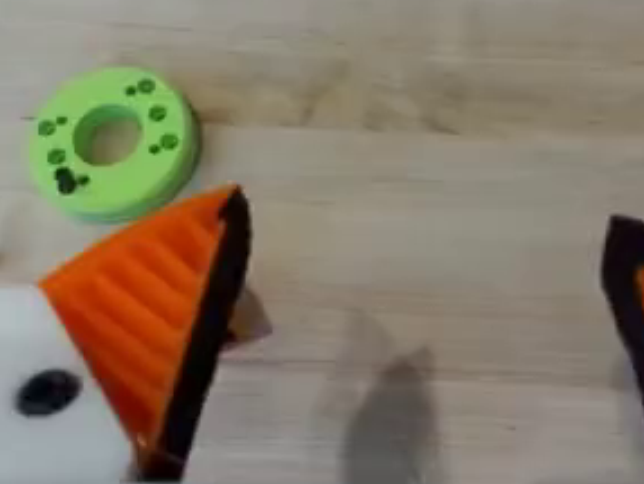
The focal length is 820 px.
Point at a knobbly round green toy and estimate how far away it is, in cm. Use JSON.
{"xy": [104, 192], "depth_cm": 43.4}
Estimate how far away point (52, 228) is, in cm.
44.7
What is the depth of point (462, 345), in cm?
41.9
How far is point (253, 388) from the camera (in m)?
0.412
